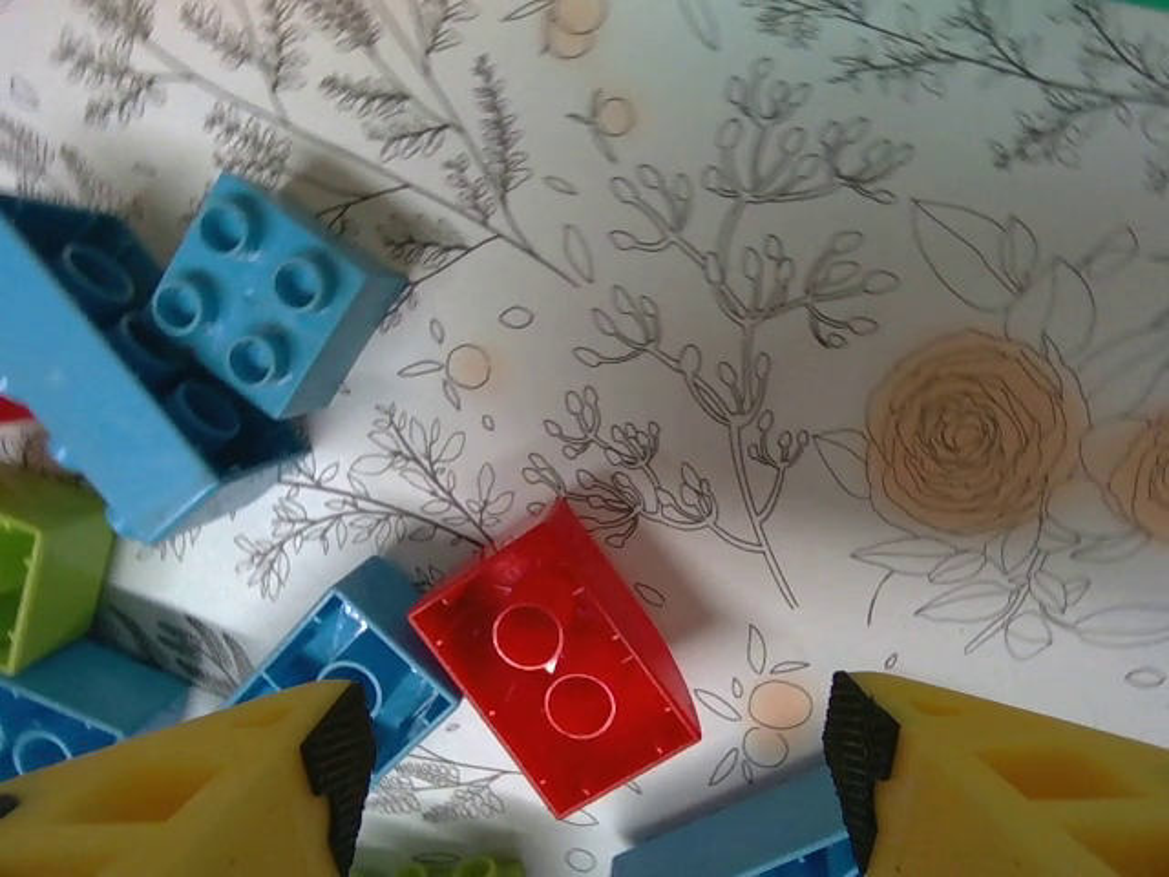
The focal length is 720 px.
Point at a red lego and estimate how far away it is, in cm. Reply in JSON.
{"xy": [541, 634], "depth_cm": 12.7}
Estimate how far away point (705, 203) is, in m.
0.133
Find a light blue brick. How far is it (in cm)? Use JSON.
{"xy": [278, 306], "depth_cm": 12.1}
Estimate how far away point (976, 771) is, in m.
0.065
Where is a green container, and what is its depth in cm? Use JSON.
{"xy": [55, 530], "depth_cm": 13.6}
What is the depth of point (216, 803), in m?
0.061
